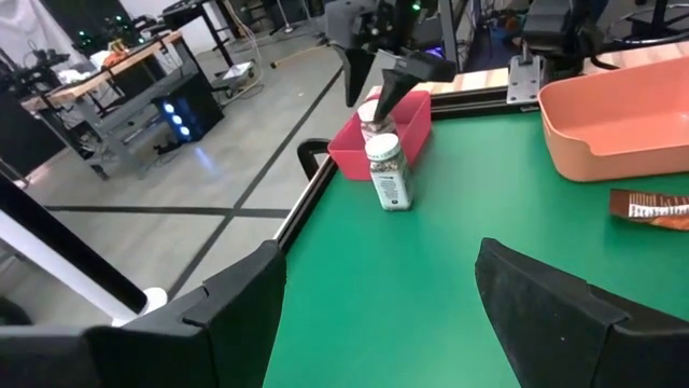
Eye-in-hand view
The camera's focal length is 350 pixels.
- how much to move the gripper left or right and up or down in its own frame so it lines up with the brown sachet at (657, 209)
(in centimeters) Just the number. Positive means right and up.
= [30.9, -7.9]
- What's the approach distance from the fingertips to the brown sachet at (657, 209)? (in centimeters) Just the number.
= 23.6
